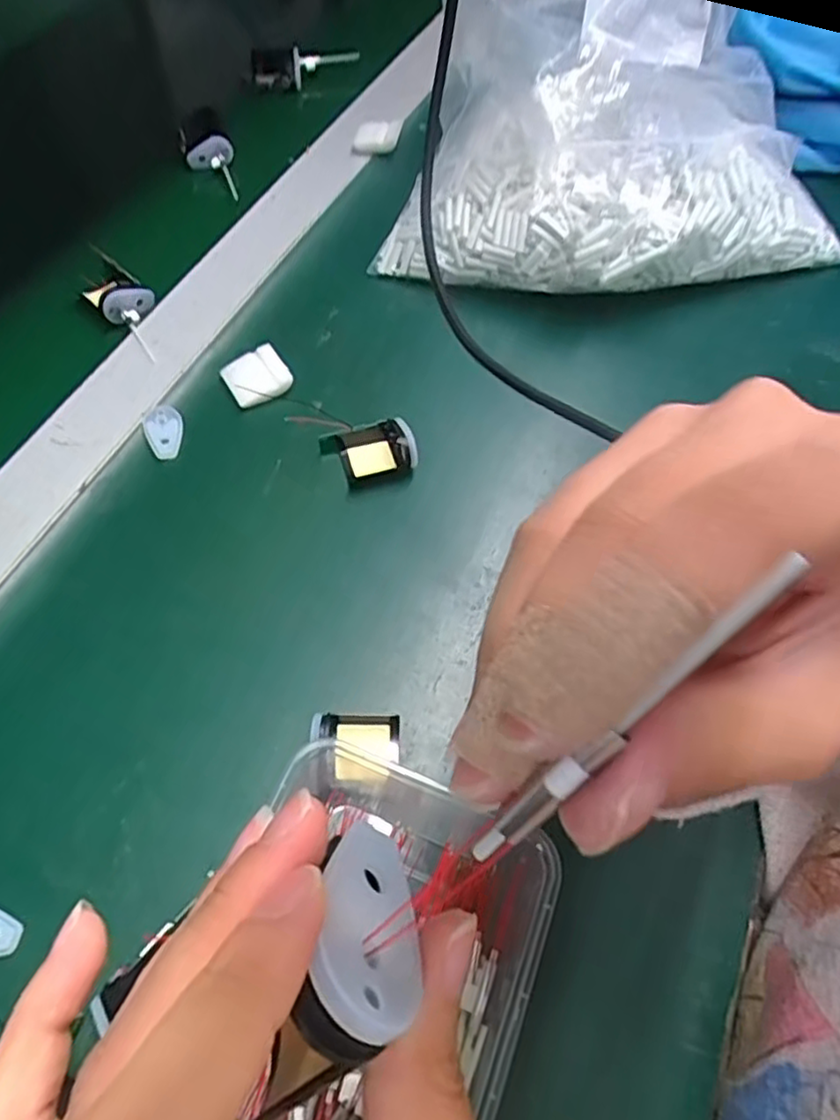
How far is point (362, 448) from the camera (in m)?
0.38
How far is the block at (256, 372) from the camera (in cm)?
41.6
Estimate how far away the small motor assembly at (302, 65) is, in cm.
58.8
